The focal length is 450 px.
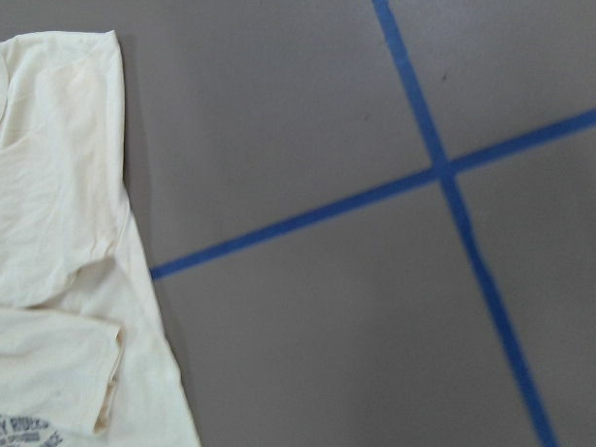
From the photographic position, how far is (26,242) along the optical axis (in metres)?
0.381

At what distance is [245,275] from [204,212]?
0.186 ft

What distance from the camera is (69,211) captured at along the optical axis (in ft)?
1.111

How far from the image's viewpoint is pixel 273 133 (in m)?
0.319

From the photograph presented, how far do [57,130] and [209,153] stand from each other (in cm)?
12.6

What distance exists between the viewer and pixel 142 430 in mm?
343

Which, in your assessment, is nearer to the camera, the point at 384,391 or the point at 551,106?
the point at 551,106

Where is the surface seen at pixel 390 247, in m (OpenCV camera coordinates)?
(0.061, 0.016, 0.293)

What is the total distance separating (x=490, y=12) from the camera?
27.8 cm

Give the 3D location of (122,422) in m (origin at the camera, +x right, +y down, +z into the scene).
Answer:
(-0.137, 0.155, 0.348)

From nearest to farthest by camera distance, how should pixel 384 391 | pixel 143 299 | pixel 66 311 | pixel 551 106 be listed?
pixel 551 106, pixel 384 391, pixel 143 299, pixel 66 311

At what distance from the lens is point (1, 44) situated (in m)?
0.395

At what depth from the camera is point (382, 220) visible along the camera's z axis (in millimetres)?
295

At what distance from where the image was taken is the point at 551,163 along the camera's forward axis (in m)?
0.266

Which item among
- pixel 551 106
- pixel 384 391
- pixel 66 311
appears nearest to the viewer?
pixel 551 106

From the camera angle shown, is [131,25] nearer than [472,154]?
No

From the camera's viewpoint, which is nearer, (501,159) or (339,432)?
(501,159)

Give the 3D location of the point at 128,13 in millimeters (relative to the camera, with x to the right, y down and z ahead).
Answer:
(-137, -170, 359)

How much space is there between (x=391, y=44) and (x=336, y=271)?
0.156 meters

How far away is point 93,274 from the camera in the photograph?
0.360m

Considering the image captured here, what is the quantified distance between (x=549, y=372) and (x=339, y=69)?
0.232m

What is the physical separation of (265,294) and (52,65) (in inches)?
10.66

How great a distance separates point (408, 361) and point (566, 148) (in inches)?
6.35
